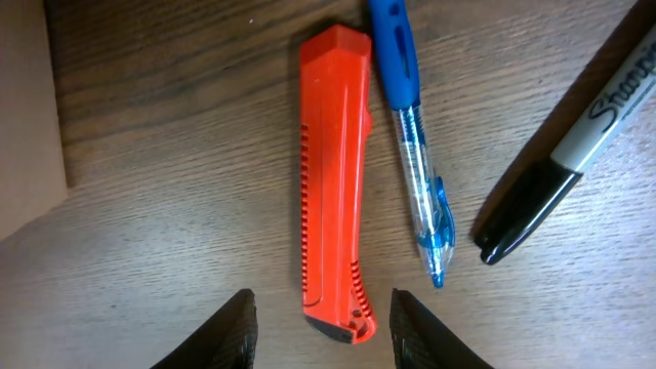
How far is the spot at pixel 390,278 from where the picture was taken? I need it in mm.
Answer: Approx. 166 millimeters.
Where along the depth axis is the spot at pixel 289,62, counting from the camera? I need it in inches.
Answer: Approx. 4.8 inches.
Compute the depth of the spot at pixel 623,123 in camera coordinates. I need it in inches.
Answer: Approx. 4.1 inches.
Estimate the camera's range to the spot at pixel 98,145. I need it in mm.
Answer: Approx. 153 millimeters.
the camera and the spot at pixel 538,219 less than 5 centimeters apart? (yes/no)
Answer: No.
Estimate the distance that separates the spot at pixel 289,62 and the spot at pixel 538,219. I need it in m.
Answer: Approx. 0.109 meters.
